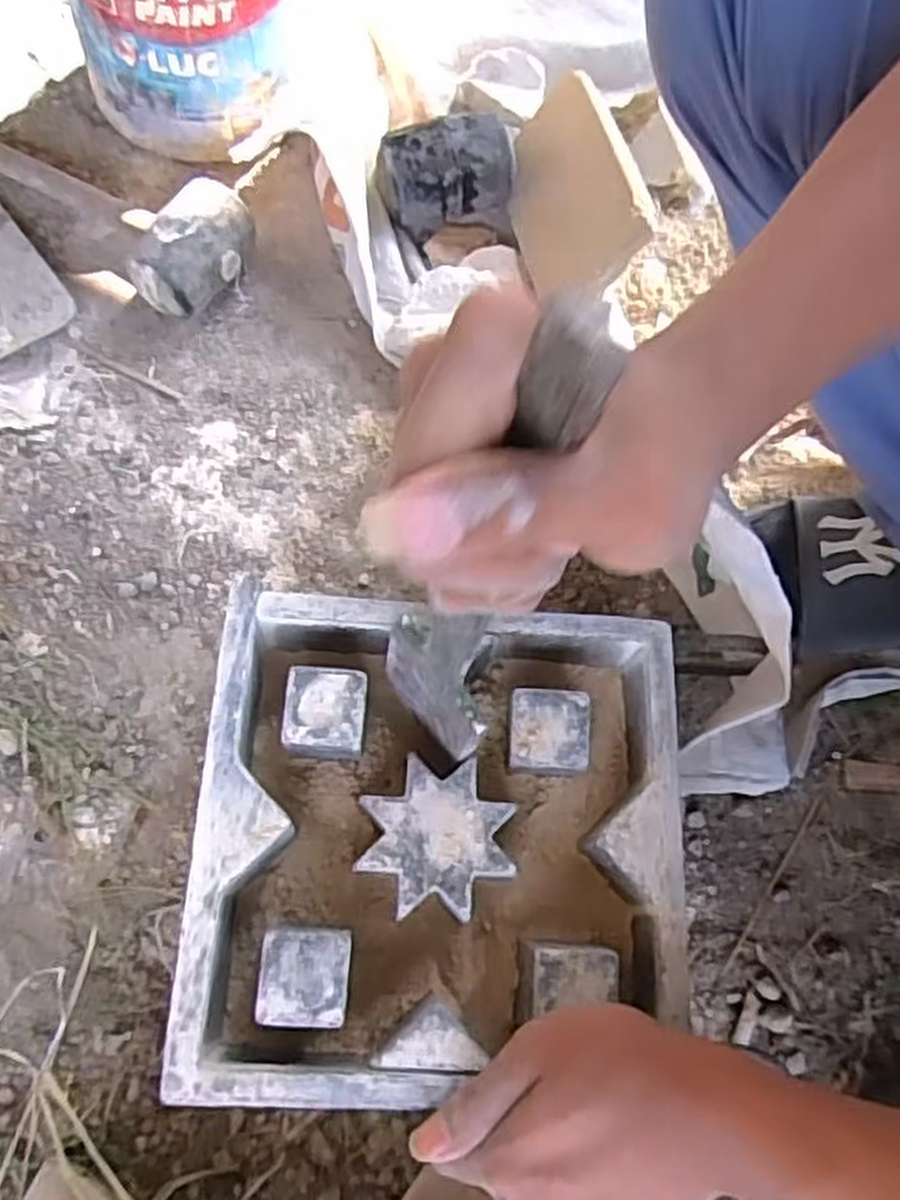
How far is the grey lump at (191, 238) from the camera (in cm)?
63.0
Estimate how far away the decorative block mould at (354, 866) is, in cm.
43.3
